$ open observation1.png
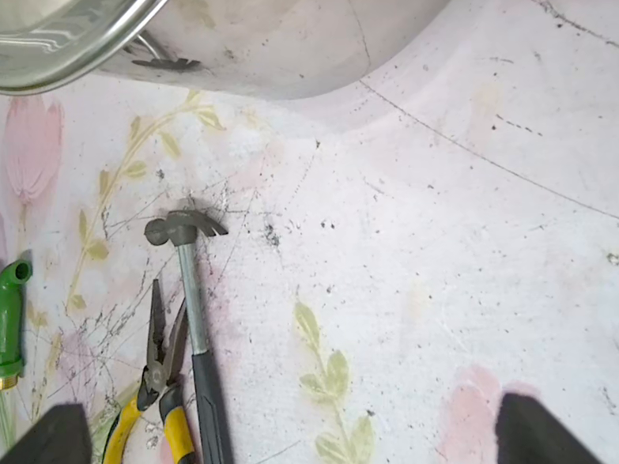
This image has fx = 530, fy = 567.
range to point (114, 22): 0.14 m
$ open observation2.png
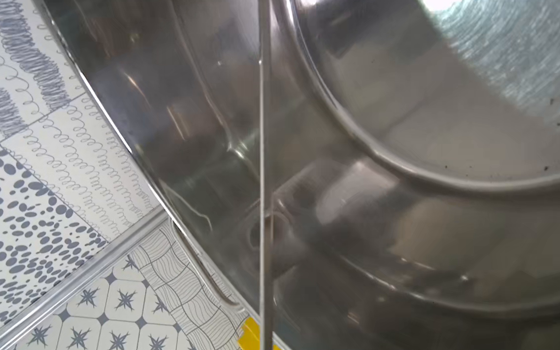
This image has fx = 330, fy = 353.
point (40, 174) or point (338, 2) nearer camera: point (338, 2)
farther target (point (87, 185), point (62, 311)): point (62, 311)
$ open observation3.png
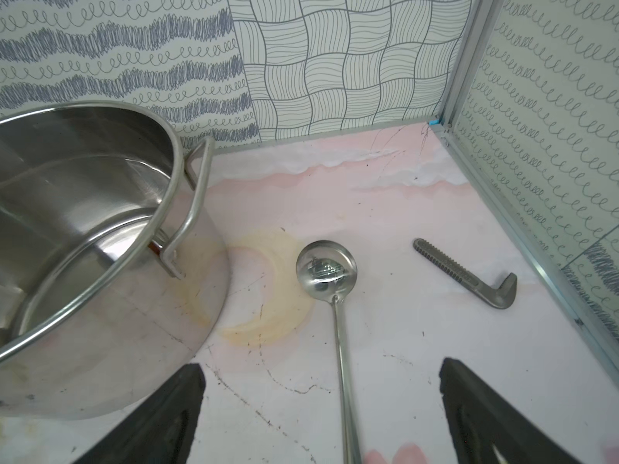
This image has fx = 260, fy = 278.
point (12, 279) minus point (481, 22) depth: -0.09 m
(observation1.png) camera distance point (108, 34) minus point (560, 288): -0.10 m
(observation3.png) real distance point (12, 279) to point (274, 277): 0.31 m
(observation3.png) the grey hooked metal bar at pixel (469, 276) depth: 0.31 m
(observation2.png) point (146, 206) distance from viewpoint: 0.72 m
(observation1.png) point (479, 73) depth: 0.25 m
